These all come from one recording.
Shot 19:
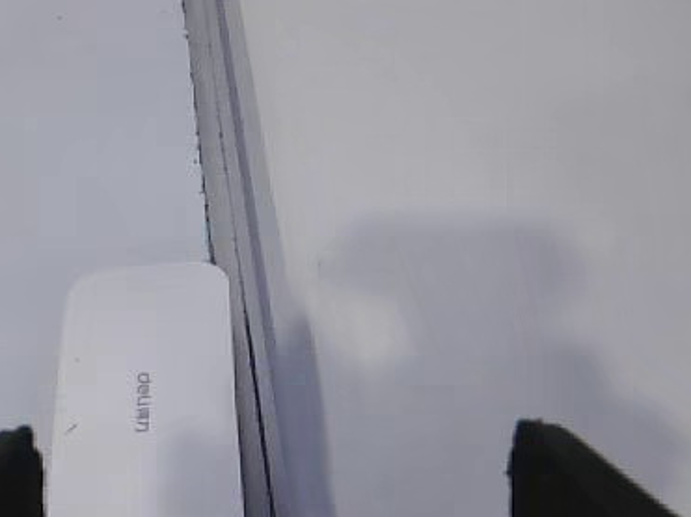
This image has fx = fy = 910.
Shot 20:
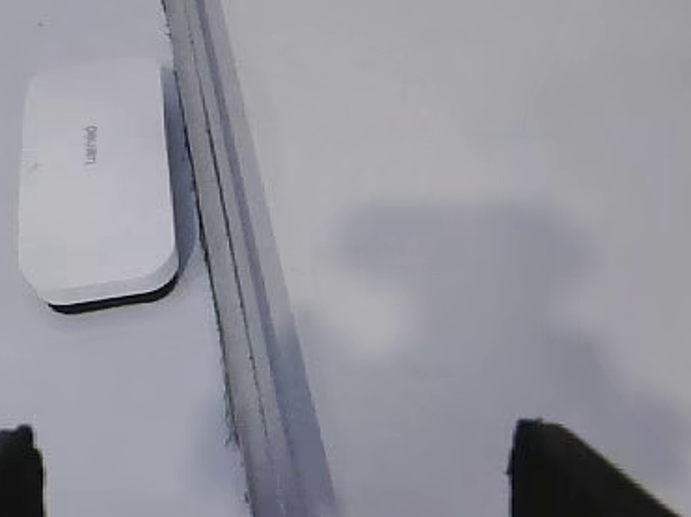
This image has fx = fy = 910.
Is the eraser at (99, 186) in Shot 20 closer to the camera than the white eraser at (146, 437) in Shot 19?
No.

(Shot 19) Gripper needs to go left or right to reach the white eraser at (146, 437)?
Left.

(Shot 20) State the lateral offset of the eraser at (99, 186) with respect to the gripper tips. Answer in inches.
Left 2.6 in.

